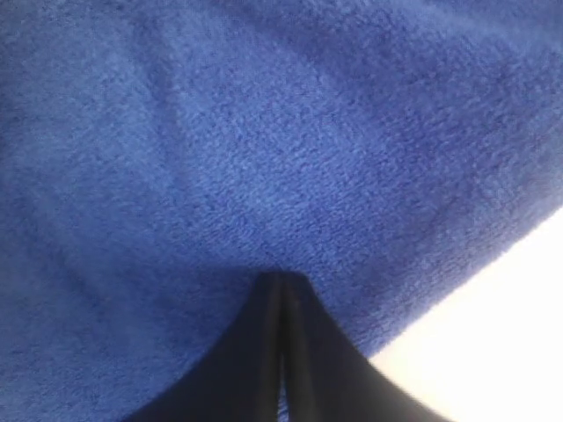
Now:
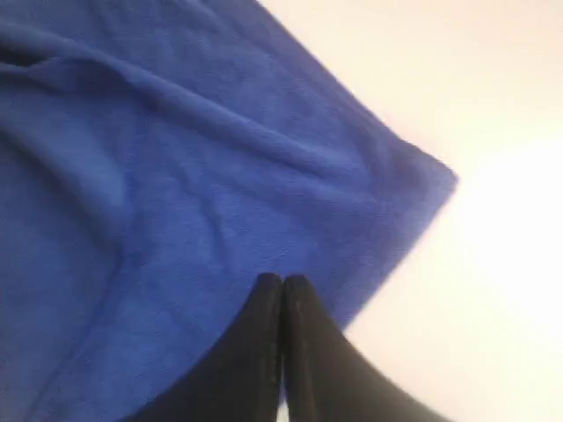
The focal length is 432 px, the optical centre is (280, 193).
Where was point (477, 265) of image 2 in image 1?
out of view
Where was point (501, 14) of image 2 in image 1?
out of view
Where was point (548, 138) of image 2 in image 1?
out of view
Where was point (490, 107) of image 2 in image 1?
out of view
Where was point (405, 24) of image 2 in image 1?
out of view
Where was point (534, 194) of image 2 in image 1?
out of view
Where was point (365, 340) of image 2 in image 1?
out of view
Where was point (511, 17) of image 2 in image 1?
out of view
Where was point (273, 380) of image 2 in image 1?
on the gripper
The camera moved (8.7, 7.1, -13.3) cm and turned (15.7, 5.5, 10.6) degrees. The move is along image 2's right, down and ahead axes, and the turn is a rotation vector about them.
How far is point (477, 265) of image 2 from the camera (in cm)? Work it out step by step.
In image 1: out of view, so can't triangulate
Depth by eye ≈ 27.1 cm
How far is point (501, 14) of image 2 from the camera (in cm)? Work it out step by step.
In image 1: out of view, so can't triangulate
Depth by eye ≈ 29.7 cm
